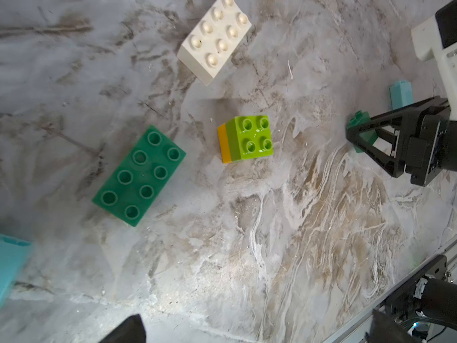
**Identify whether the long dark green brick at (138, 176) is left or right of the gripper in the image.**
Left.

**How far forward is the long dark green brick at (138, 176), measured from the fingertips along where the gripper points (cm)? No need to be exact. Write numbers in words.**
Nine centimetres.

